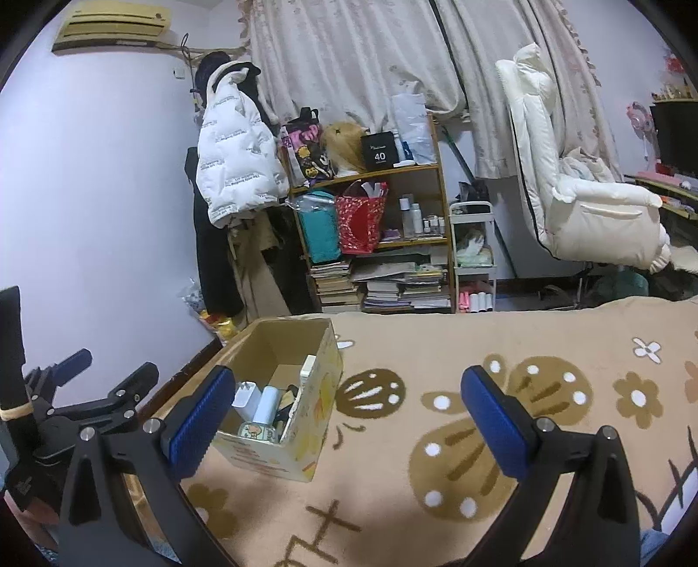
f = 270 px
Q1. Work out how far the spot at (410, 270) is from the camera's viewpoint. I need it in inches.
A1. roughly 49.2 inches

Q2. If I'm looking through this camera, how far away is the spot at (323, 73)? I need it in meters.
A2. roughly 1.029 meters

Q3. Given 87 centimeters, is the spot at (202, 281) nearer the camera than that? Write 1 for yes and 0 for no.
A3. 0

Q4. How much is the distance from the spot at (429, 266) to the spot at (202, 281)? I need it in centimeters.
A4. roughly 110.1 centimeters

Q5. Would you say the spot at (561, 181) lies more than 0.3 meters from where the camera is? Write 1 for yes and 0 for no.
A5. 1

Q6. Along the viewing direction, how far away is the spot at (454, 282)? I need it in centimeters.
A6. roughly 117.1 centimeters

